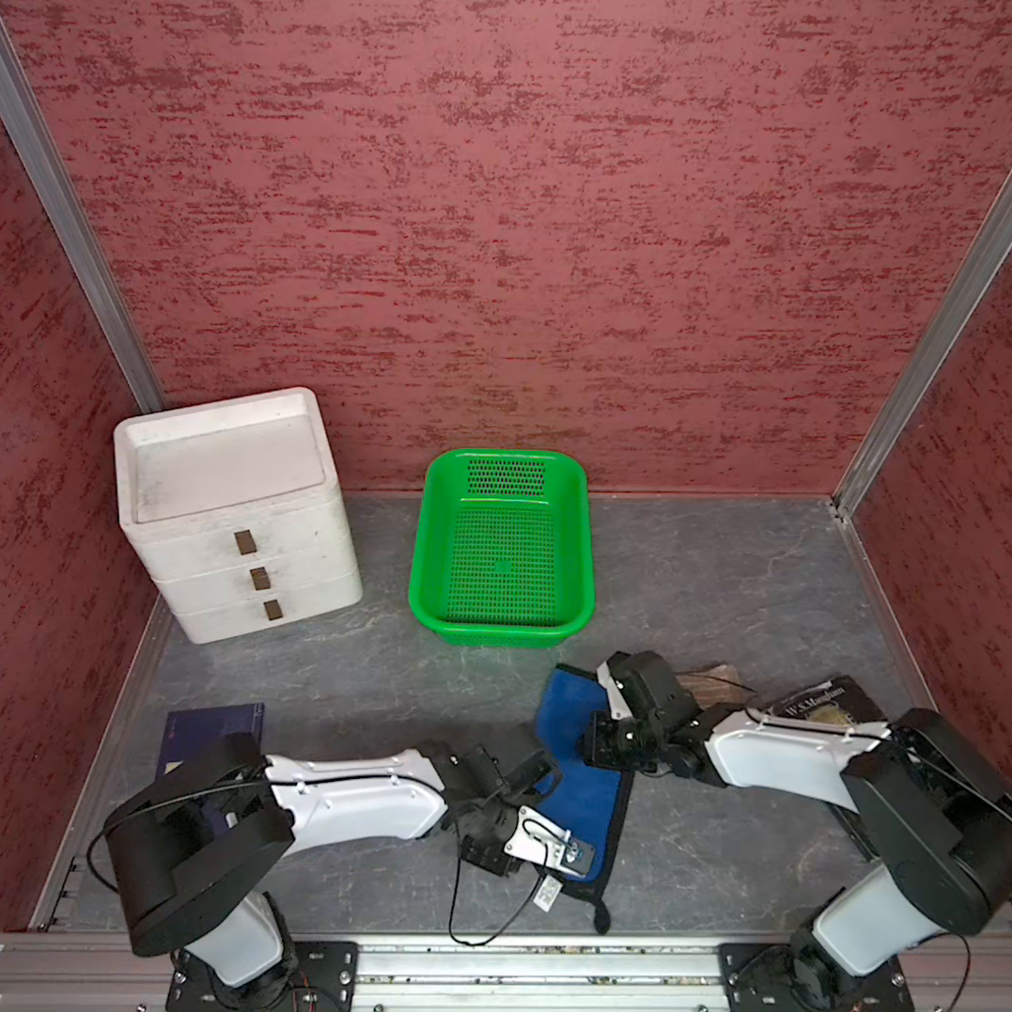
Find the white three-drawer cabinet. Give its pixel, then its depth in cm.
(235, 506), 88.0 cm
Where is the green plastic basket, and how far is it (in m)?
(503, 542), 1.152 m
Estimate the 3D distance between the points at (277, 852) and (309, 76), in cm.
79.9
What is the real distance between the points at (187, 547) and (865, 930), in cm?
84.4
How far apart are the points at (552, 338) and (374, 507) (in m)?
0.44
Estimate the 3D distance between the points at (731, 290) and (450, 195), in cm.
41.2
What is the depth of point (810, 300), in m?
0.98
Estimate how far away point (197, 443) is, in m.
0.96
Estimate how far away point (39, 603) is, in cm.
84.8
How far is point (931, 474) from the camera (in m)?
1.04
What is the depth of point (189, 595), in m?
0.95
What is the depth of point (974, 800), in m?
0.49
